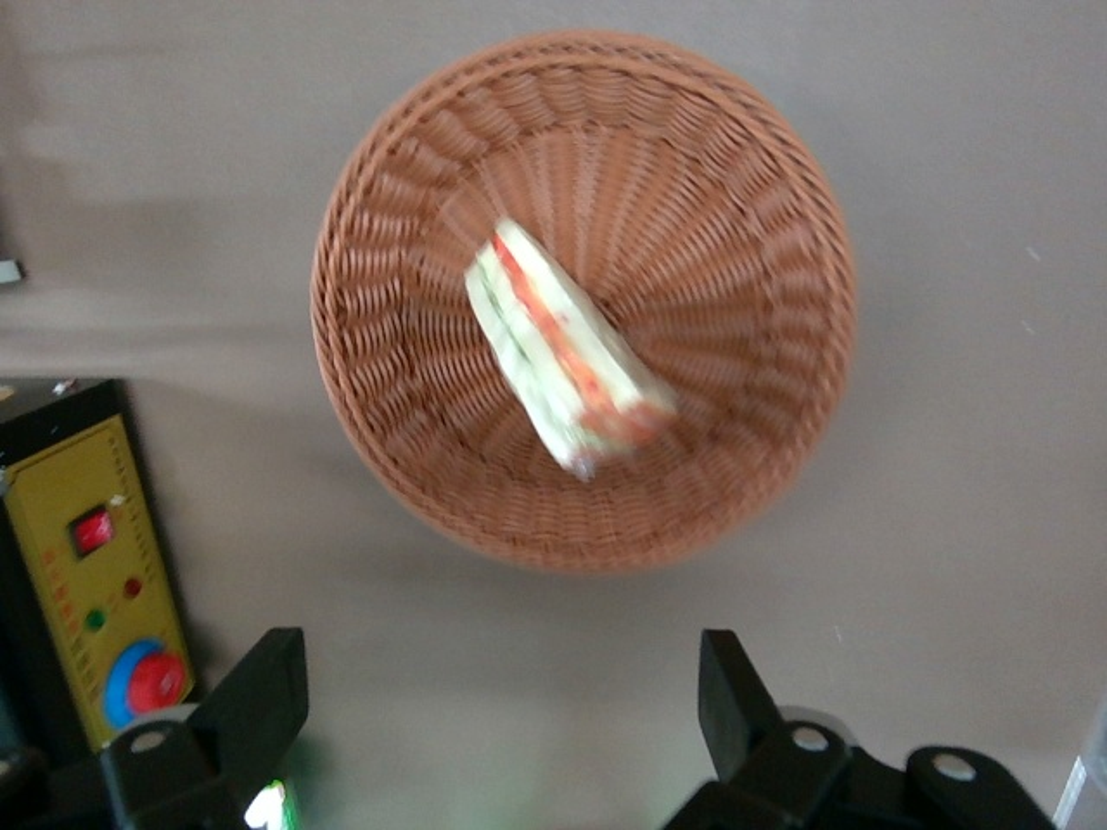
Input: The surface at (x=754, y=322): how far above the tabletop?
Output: 0.016m
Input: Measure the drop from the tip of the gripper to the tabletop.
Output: 0.278m
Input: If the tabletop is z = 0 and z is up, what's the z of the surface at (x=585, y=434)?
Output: 0.134m
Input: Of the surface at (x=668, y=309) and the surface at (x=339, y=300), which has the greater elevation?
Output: the surface at (x=339, y=300)
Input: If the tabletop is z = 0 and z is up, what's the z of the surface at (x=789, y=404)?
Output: 0.044m
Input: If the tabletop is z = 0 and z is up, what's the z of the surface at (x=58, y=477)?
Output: 0.079m
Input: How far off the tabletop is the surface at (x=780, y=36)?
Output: 0.000m
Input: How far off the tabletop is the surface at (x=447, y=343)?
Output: 0.015m
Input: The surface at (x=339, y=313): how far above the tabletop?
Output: 0.051m
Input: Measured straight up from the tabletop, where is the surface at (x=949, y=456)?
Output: 0.000m
